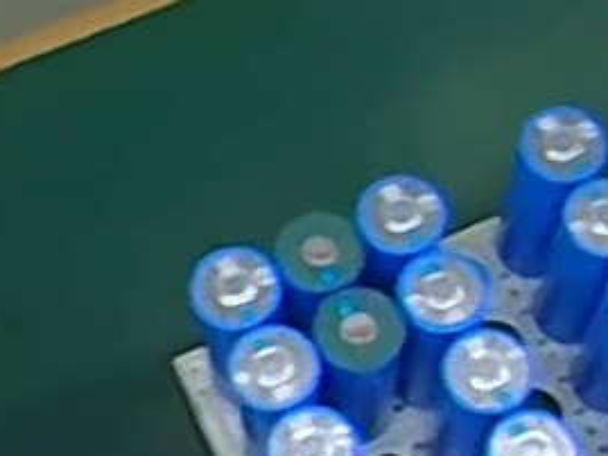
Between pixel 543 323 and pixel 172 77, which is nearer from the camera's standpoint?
pixel 543 323

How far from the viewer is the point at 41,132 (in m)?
0.996

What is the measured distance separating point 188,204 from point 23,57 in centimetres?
14.9

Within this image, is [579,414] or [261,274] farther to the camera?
[579,414]

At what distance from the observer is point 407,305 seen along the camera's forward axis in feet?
2.198

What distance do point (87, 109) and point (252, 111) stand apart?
0.112 metres

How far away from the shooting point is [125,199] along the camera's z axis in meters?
1.009

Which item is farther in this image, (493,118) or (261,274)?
(493,118)

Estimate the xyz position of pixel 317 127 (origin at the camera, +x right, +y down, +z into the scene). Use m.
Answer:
(0.009, -0.068, 1.006)

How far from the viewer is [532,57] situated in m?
0.935

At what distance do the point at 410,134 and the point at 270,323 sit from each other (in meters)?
0.353

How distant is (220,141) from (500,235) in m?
0.268

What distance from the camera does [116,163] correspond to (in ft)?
3.316

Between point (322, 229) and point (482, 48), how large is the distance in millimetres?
292

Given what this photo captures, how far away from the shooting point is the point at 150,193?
100.9cm

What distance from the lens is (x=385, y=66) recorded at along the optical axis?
38.59 inches

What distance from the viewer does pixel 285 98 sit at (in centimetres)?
100.2

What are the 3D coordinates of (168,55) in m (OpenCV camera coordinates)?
(-0.092, -0.117, 1.004)

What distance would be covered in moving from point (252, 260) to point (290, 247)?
33 millimetres

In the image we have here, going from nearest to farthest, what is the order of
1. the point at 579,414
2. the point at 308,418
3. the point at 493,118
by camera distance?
the point at 308,418 < the point at 579,414 < the point at 493,118

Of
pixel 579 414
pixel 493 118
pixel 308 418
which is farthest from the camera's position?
pixel 493 118

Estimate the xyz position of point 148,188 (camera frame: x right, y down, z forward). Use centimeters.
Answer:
(-10.6, -2.7, 101.0)

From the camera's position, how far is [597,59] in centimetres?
91.1
